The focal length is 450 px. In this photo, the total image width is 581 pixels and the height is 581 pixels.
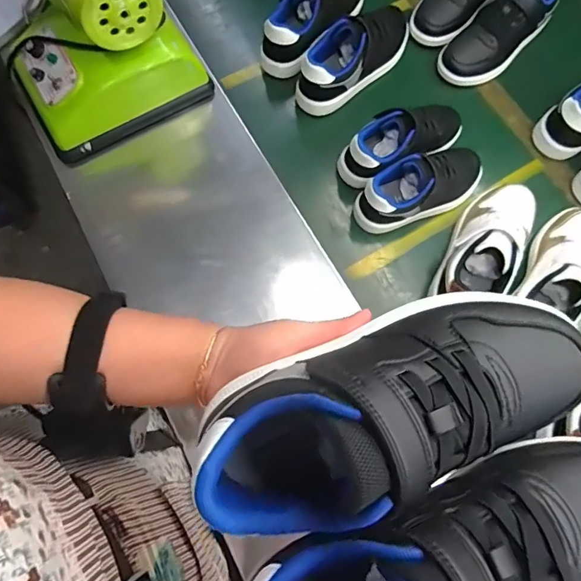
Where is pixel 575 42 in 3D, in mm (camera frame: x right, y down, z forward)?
(572, -500, 881)

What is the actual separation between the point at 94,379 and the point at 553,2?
0.797 metres

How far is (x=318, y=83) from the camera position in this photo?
61.4cm

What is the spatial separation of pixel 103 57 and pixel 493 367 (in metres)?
0.587

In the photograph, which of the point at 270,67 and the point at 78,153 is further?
the point at 270,67

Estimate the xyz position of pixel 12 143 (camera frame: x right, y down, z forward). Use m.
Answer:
(-0.763, -0.406, 1.211)

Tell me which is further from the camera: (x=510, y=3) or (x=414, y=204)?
(x=510, y=3)

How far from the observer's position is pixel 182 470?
0.490 meters

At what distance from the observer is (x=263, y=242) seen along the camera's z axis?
0.604 metres

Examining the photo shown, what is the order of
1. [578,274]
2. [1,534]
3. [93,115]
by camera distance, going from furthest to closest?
[93,115]
[578,274]
[1,534]

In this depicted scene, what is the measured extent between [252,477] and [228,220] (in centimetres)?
41.0

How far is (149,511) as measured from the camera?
1.168ft

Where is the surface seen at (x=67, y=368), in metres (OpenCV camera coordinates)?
(-0.145, 0.049, 0.296)

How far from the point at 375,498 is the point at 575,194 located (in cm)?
61.7

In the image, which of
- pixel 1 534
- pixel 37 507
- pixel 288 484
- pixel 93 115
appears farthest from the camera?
pixel 93 115

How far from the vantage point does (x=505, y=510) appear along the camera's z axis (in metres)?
0.223

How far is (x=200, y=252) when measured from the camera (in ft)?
2.005

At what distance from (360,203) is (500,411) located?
448mm

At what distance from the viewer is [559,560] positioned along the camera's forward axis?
0.219 m

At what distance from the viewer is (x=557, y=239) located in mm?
578

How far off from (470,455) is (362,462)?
57 millimetres

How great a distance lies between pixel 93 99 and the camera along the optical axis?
56.4cm
